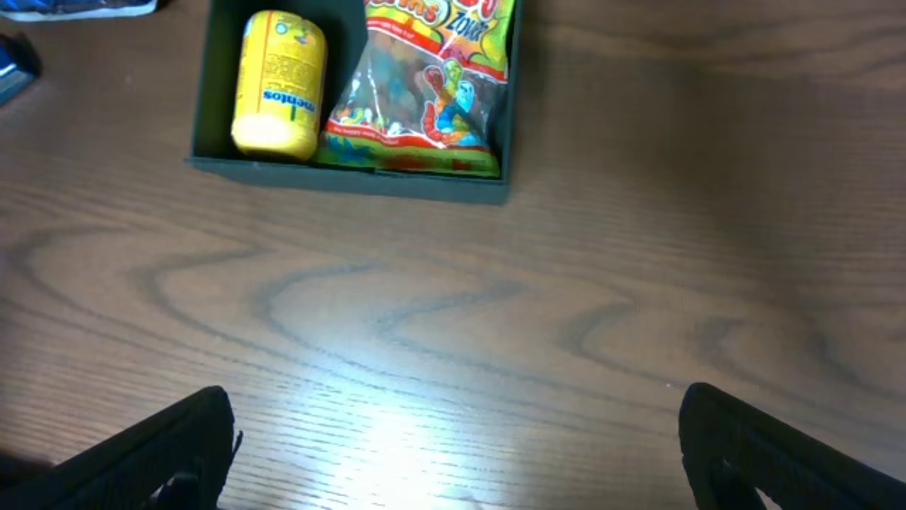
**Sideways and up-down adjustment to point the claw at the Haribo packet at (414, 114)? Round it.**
left: 3 cm, then up: 3 cm

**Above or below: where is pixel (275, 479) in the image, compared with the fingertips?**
below

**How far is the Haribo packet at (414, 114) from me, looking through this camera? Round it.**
31 cm

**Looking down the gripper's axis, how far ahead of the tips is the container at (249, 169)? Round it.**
22 cm

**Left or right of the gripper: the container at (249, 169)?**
left

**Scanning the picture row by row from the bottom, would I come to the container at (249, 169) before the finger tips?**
no

